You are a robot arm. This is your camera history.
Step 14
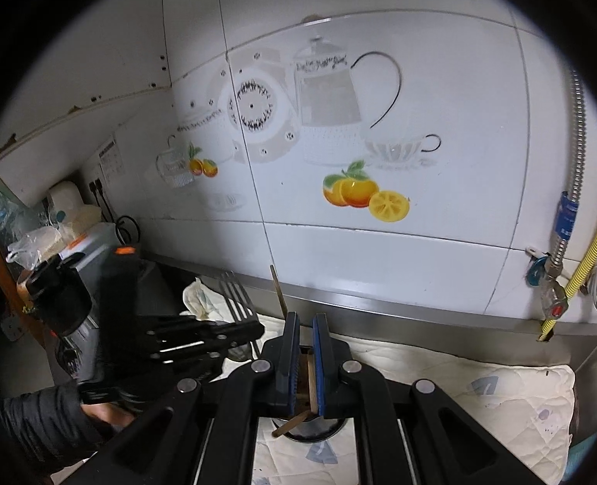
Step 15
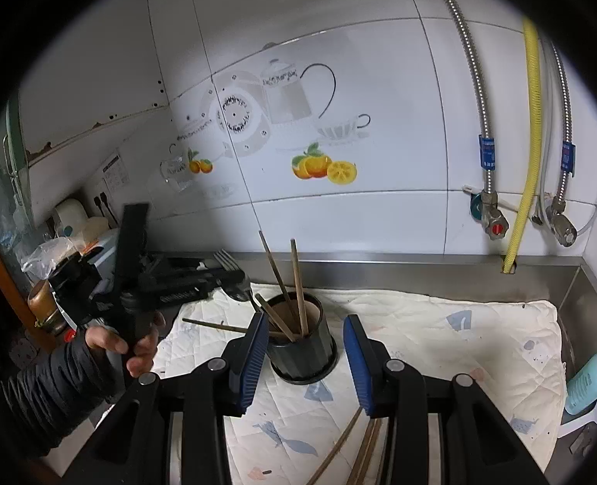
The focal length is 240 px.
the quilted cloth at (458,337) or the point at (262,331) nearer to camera The point at (262,331).
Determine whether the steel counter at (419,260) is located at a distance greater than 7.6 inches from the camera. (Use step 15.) Yes.
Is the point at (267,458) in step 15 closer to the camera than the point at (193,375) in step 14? No.
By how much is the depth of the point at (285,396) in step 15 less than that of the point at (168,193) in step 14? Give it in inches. 4.0 inches.
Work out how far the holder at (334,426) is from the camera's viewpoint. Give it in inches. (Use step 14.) 9.7 inches.
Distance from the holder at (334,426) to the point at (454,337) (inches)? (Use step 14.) 8.2 inches.
